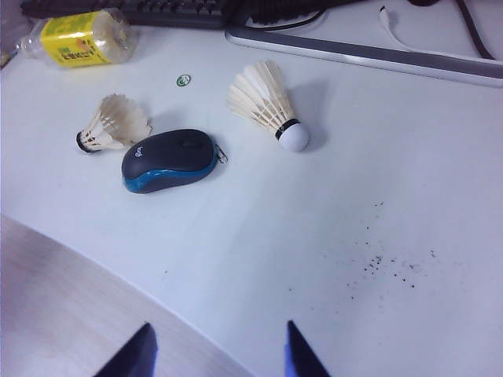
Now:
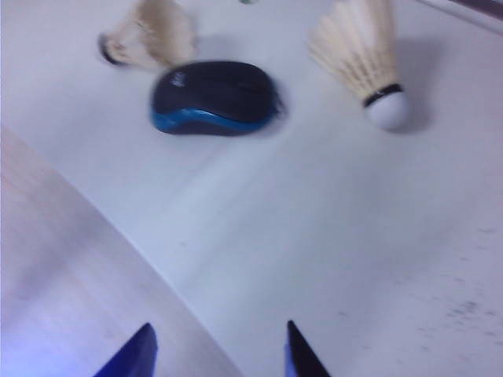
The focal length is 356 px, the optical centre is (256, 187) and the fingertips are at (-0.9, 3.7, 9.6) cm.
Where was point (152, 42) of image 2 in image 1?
[115, 130]
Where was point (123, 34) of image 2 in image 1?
[93, 129]
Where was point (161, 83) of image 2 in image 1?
[128, 157]
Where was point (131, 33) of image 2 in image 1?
[98, 126]
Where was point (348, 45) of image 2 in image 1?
[253, 101]
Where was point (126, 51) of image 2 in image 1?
[97, 140]
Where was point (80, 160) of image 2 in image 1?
[75, 228]
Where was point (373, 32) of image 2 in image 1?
[267, 88]
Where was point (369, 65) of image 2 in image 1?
[271, 111]
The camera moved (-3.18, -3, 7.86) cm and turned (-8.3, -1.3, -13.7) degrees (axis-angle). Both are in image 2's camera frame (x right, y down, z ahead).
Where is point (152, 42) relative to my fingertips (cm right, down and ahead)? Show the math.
In image 1: (115, 130)
Lens distortion: small
With the camera's turn undone = (115, 130) rotated by (8.3, 1.3, 13.7) degrees = (143, 44)
Disparity in x = 143 - 152 = -9 px, too small to triangulate
Depth by eye ≈ 27.6 cm
Right of the camera ≈ -8.0 cm
Down from the camera ≈ -11.1 cm
From the fingertips = (right, down, depth) - fingertips = (-8.0, -11.1, 27.6) - (-0.9, 3.7, 9.6) = (-7.1, -14.8, 18.0) cm
If I closed now, would that point be between the fingertips? no
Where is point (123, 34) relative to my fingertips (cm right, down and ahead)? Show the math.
In image 1: (93, 129)
Lens distortion: small
With the camera's turn undone = (93, 129) rotated by (8.3, 1.3, 13.7) degrees = (121, 38)
Disparity in y = 38 - 34 = 4 px, too small to triangulate
Depth by eye ≈ 28.0 cm
Right of the camera ≈ -10.3 cm
Down from the camera ≈ -11.9 cm
From the fingertips = (right, down, depth) - fingertips = (-10.3, -11.9, 28.0) - (-0.9, 3.7, 9.6) = (-9.4, -15.6, 18.4) cm
If I closed now, would that point be between the fingertips? no
